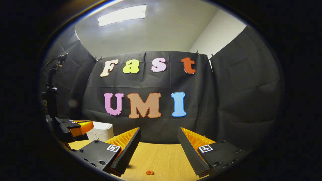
**ok so the point at <193, 126> and the bin at <100, 132>, which one is further away from the camera in this shot**
The point at <193, 126>

**how about the point at <187, 40>, is it farther than 3 m from the camera
Yes or no?**
No

**Identify whichever of the point at <148, 117> and the point at <144, 62> lies farther from the camera.**
The point at <144, 62>

